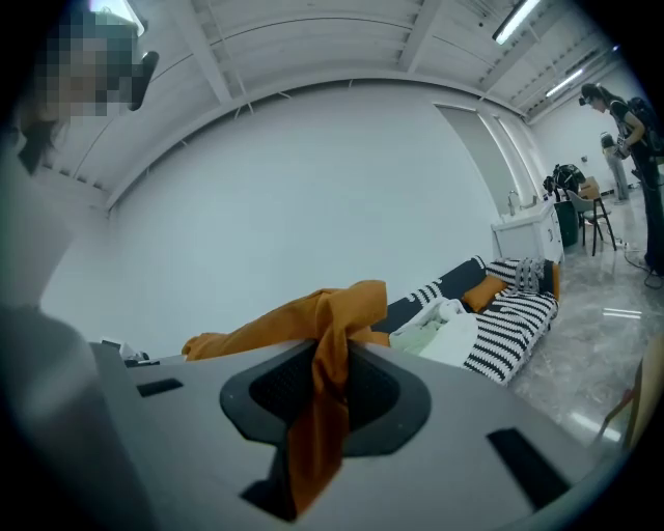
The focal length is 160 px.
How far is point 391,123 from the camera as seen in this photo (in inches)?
42.55

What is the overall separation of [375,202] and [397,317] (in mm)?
795

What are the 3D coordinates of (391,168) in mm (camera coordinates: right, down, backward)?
(448, -736, -1057)

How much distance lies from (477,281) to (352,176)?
4.065 feet

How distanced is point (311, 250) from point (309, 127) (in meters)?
1.04

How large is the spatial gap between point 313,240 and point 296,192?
36.2 centimetres

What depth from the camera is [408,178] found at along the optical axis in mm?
1063

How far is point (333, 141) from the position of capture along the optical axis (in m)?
1.04

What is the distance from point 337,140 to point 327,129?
153mm

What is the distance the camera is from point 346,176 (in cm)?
103.0

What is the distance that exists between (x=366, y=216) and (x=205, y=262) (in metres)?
1.18

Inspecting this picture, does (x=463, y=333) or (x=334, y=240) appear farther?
(x=334, y=240)

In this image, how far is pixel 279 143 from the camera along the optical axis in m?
1.01

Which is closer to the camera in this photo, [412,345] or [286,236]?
[412,345]

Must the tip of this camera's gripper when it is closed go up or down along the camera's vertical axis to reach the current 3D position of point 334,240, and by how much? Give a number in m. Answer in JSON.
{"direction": "up", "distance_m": 0.207}

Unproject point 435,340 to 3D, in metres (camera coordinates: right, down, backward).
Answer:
(0.536, 0.407, -0.692)

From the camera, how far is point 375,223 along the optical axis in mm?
1029

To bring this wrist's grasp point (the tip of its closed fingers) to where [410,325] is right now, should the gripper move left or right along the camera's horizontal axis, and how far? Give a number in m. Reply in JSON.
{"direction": "right", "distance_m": 0.482}

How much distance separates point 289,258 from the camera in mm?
979

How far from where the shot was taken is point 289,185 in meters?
1.00

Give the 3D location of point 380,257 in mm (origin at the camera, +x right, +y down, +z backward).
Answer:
(313, -41, -1023)

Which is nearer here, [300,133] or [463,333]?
[463,333]

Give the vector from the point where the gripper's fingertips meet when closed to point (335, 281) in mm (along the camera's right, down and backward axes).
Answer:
(20, 61, -888)

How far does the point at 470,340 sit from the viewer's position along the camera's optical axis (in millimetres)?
608

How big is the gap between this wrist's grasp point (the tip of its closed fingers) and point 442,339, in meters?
0.88
